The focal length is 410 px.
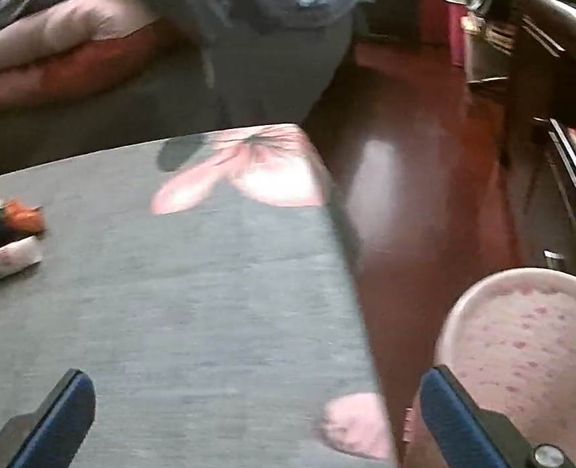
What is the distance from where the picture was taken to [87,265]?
275mm

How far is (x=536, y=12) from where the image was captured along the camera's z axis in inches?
31.35

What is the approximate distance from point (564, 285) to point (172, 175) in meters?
0.391

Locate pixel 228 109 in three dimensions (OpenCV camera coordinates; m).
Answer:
(-0.111, -0.240, 0.761)

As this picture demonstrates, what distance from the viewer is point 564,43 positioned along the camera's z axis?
0.635 metres

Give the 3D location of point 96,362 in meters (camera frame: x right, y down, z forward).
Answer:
(-0.109, 0.073, 0.209)

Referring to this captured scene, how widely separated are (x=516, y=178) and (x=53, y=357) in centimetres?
120.0

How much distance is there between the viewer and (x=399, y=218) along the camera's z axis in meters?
1.162

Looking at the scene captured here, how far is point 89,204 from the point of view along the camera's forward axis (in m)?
0.338

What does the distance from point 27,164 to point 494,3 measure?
5.376 feet

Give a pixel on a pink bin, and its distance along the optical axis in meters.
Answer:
(552, 366), 0.381 meters

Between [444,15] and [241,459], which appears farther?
[444,15]

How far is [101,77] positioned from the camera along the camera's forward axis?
1.802 ft

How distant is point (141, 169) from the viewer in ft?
1.232

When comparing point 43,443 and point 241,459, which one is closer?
point 43,443

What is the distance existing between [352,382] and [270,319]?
0.060 metres

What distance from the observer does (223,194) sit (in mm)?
329

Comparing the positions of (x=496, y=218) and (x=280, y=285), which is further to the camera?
(x=496, y=218)
